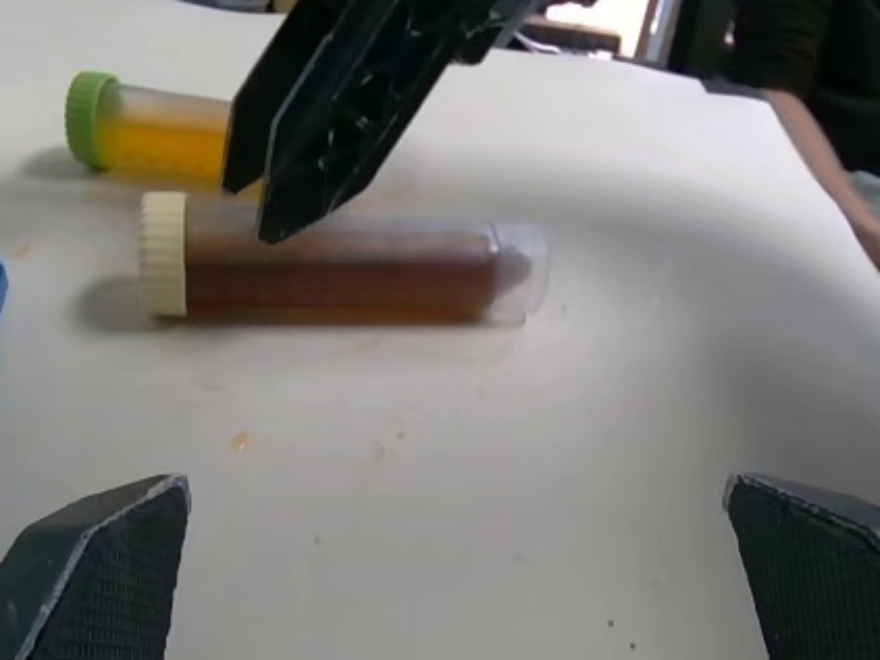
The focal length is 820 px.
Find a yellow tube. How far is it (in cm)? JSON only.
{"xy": [157, 132], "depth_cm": 29.4}
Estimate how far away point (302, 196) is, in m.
0.21
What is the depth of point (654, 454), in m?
0.21
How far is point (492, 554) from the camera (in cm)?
17.4
